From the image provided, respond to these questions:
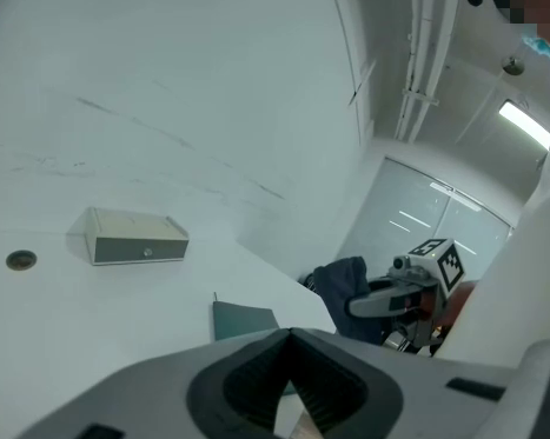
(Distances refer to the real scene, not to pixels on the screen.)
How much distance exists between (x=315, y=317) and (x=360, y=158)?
2.318 meters

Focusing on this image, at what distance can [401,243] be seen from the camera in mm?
2027

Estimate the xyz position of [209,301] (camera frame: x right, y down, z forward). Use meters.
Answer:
(-0.148, 0.178, 0.355)

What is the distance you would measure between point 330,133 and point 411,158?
1802mm

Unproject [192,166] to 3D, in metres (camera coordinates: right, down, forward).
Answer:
(-0.254, -0.167, 0.526)

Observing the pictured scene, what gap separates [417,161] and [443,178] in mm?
432

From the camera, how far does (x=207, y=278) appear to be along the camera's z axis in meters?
0.445

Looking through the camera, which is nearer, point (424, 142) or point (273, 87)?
point (273, 87)

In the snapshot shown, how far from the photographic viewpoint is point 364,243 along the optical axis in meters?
2.250

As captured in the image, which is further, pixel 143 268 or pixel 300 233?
pixel 300 233

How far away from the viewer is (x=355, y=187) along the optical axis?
94.18 inches

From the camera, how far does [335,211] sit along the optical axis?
208.7 centimetres

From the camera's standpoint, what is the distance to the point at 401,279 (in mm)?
213

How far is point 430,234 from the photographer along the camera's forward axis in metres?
1.861

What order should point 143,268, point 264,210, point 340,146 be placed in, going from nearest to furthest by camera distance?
point 143,268 → point 264,210 → point 340,146

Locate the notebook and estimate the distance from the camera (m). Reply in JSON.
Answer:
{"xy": [242, 320], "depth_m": 0.328}

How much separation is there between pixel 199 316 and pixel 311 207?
4.187ft

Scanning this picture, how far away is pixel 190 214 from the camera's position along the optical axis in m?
0.587
